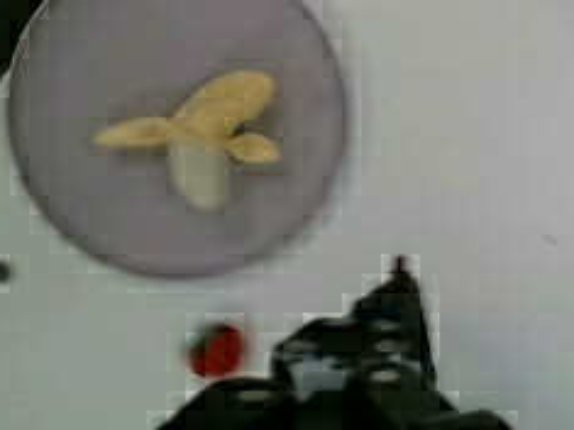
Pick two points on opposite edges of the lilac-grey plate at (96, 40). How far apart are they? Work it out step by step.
True size ~ 23.6 cm
Edges: (8, 111), (345, 111)
Size in the image = 345 - 8 = 337 px
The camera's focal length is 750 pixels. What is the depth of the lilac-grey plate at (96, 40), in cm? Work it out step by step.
Distance = focal length * true size / size in the image = 750 * 23.6 / 337 = 52.5 cm
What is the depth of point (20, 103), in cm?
52.7
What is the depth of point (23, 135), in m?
0.530
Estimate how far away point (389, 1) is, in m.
0.555
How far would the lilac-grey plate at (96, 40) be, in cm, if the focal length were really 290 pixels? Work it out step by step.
Distance = focal length * true size / size in the image = 290 * 23.6 / 337 = 20.3 cm
